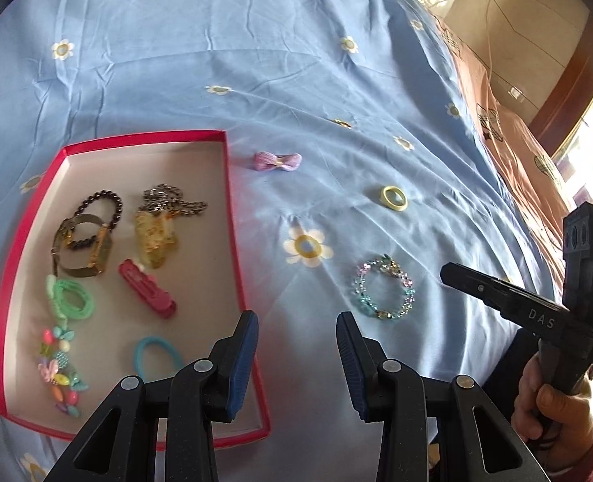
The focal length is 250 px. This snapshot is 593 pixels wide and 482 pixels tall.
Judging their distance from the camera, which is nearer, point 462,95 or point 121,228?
point 121,228

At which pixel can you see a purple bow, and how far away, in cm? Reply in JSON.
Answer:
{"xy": [277, 161], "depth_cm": 25.6}

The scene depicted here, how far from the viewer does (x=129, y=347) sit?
0.135 meters

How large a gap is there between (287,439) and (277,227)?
0.173 m

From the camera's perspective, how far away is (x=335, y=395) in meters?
0.146

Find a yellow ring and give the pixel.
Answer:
(394, 198)

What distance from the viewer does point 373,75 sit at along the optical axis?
48.4 cm

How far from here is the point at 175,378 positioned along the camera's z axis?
66 millimetres

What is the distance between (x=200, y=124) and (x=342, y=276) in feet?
0.804

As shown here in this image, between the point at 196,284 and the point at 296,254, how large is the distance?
0.284 feet

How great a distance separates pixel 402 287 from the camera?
21.9 cm

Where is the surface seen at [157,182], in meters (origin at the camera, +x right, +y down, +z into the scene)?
(-0.140, -0.061, 0.225)

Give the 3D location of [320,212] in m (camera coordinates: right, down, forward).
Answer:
(0.024, -0.029, 0.255)

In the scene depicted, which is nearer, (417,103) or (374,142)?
(374,142)

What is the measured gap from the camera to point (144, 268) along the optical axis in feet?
0.563

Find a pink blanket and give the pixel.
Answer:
[514, 140]

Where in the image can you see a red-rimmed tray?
[226,213]

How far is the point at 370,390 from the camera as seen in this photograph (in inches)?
2.65

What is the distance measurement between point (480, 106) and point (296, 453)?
1.246 metres

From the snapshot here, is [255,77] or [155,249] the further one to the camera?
[255,77]

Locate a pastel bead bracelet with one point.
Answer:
(385, 289)

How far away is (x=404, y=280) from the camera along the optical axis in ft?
0.736
